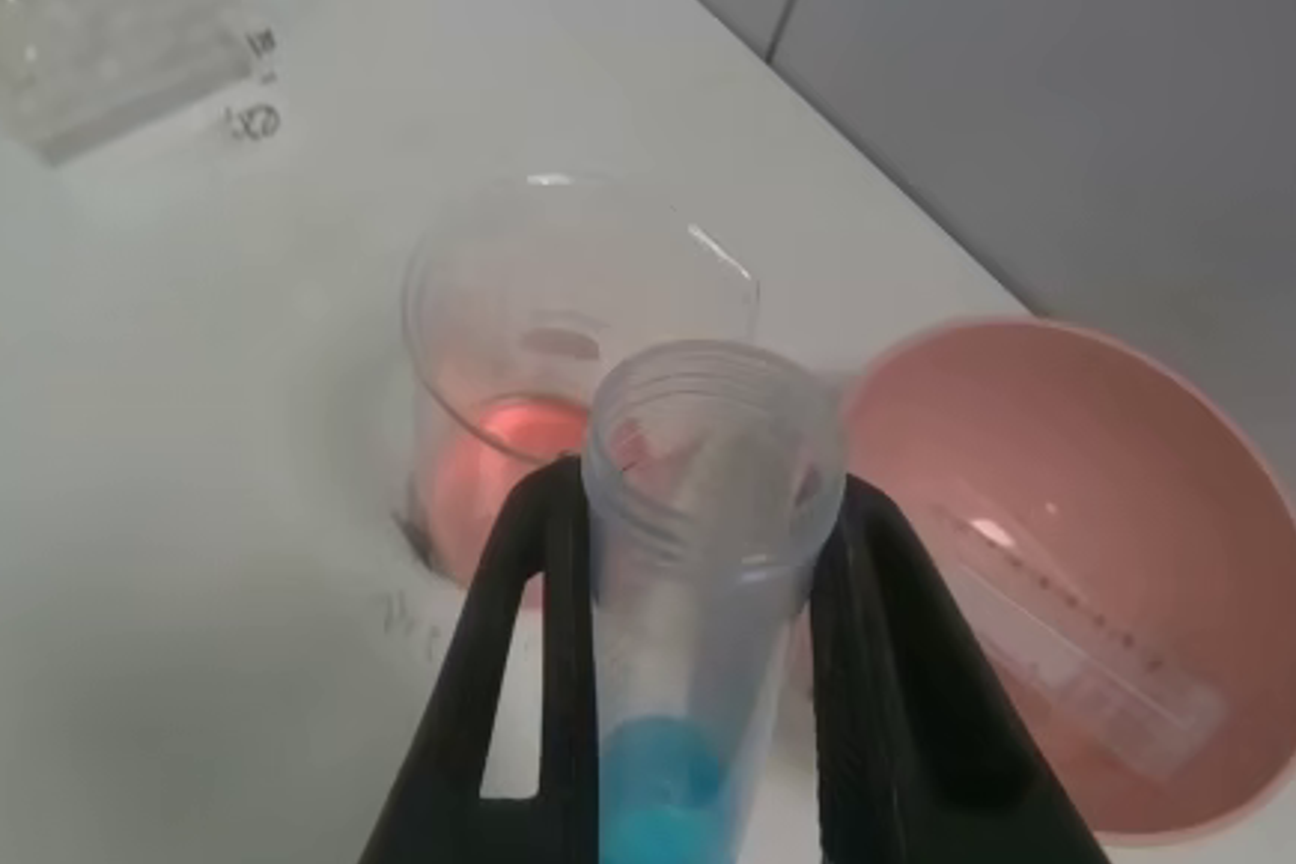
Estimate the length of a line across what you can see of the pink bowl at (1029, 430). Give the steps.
Real size ~ 14.7 cm
Edge pixels: (965, 326), (1273, 787)
Size in pixels = sqrt((1273 - 965)**2 + (787 - 326)**2) = 554 px
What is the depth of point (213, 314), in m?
0.317
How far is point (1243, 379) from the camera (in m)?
0.336
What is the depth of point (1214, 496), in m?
0.287
